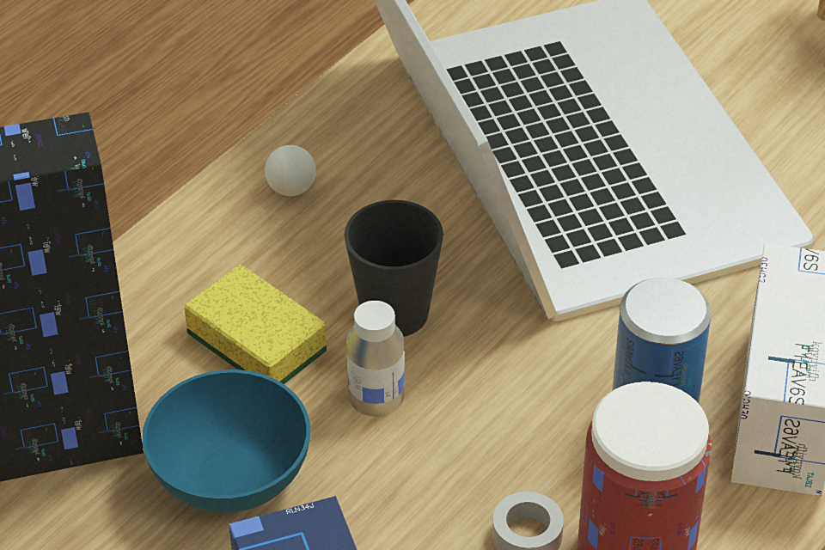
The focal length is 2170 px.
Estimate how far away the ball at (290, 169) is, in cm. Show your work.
True size ≈ 4.1 cm
Opposite edges: (290, 145), (290, 195)
Size in the image = 195 − 145 = 50 px
Depth = focal length × true size / size in the image = 2170 × 4.1 / 50 = 177.9 cm
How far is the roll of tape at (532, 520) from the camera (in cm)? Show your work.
True size ≈ 5.0 cm
Opposite edges: (493, 520), (563, 520)
Size in the image = 563 − 493 = 70 px
Depth = focal length × true size / size in the image = 2170 × 5.0 / 70 = 155.0 cm
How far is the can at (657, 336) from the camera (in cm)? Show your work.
True size ≈ 6.4 cm
Opposite edges: (618, 331), (706, 343)
Size in the image = √((706 − 618)² + (343 − 331)²) = 89 px
Depth = focal length × true size / size in the image = 2170 × 6.4 / 89 = 156.0 cm
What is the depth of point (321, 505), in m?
1.343
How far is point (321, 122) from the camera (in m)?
1.890
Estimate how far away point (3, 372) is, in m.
1.531
